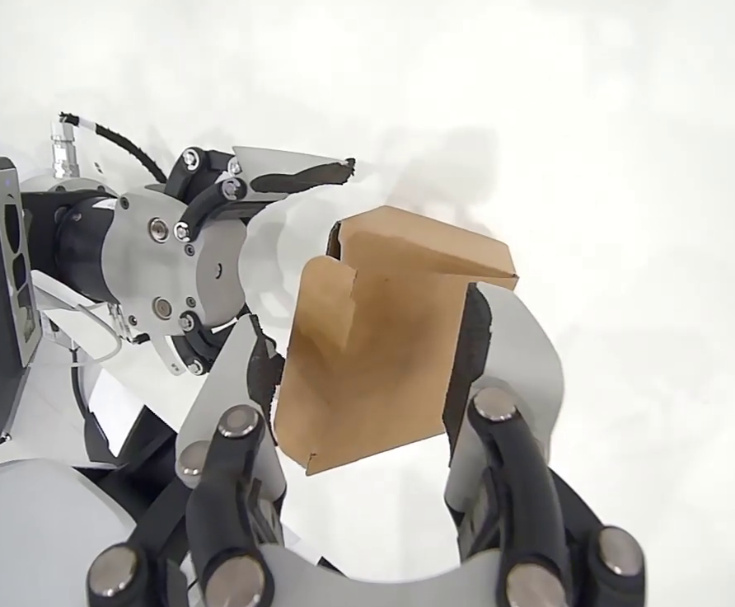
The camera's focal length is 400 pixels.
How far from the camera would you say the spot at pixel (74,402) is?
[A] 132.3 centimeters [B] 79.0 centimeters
A
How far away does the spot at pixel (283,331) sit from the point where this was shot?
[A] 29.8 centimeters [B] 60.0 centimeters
A
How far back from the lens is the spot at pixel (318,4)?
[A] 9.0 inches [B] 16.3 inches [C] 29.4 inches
A
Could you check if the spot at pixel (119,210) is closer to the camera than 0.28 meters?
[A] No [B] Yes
B
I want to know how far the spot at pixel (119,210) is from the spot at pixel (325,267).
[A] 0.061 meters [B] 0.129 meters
B
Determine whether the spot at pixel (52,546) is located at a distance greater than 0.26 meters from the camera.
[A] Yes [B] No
A
